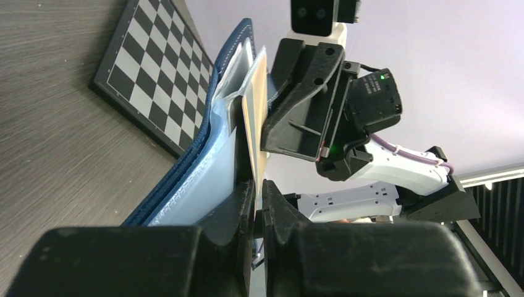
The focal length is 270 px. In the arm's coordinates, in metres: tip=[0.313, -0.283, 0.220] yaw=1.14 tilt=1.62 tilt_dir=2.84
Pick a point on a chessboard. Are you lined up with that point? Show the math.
Chessboard: pixel (151, 77)
Where the gripper would land if lowered vertically: (10, 251)
Error right in the image ≈ 0.005 m
Error up in the image ≈ 0.270 m
Image right, in the arm's axes = (cos(yaw), sin(yaw)) = (cos(1.14), sin(1.14)) = (0.418, 0.909)
Image up, in the arm's axes = (-sin(yaw), cos(yaw)) = (-0.909, 0.418)
Move = error right × image right + error up × image up = 0.005 × (0.418, 0.909) + 0.270 × (-0.909, 0.418) = (-0.243, 0.117) m
Target = tip + move = (0.313, -0.283) + (-0.243, 0.117) = (0.070, -0.166) m
Length of the move = √((-0.243)² + 0.117²) = 0.270 m
Lined up (within 0.02 m)? 0.270 ≥ 0.02, so no
